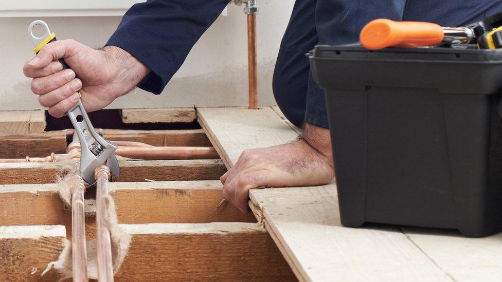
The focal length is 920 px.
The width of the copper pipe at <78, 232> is 0.02 meters.
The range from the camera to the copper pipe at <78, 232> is 1.24 meters.
